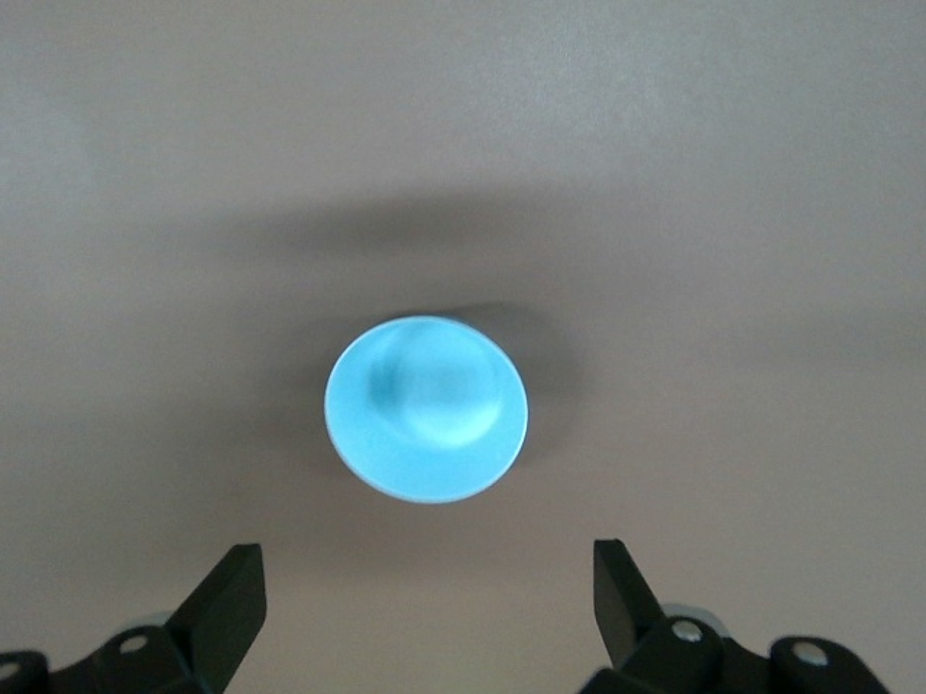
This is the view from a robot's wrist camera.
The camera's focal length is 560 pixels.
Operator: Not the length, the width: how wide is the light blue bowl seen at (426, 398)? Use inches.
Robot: 4.8in.
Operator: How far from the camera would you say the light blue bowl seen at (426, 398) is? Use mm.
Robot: 381mm.
